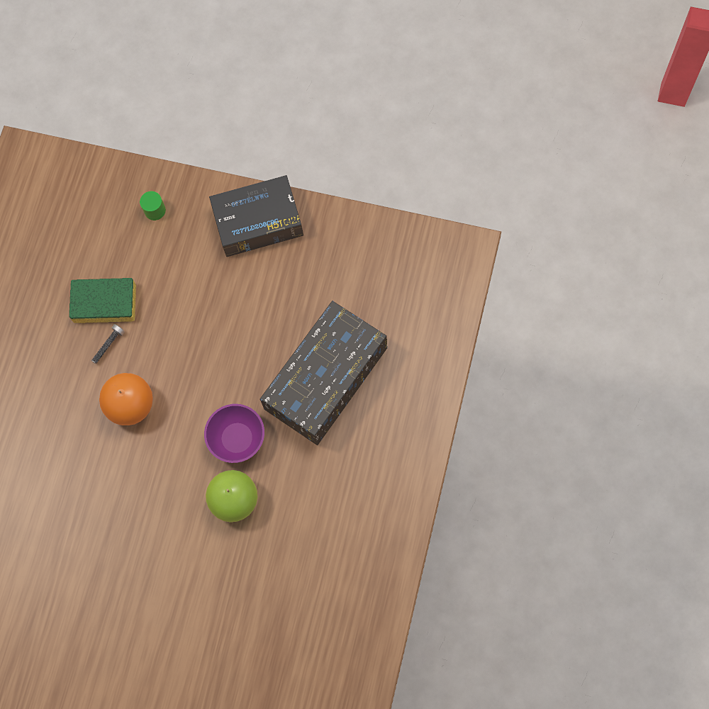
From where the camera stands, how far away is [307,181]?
9.451 feet

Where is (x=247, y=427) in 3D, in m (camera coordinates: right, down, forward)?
(-0.152, 0.104, 1.781)

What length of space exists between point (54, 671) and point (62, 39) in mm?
1799

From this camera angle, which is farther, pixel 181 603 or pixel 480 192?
pixel 480 192

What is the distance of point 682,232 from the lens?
2.807 metres

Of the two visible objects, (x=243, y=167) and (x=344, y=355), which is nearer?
(x=344, y=355)

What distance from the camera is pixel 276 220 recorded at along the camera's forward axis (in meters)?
1.832

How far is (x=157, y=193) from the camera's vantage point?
186.2cm

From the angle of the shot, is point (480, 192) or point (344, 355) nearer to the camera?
point (344, 355)

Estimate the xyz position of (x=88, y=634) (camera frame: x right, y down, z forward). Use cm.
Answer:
(-36.1, 38.0, 170.8)

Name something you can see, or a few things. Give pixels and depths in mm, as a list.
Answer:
- box (256,215): 1835 mm
- cylinder (152,205): 1857 mm

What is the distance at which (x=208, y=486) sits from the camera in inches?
67.72

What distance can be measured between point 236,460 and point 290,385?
12.9cm

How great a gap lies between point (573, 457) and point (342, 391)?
1.062 meters

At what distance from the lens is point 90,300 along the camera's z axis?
5.985 feet

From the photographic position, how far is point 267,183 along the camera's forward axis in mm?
1850

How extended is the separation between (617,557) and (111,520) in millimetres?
1237

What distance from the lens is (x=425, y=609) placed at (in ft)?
8.475
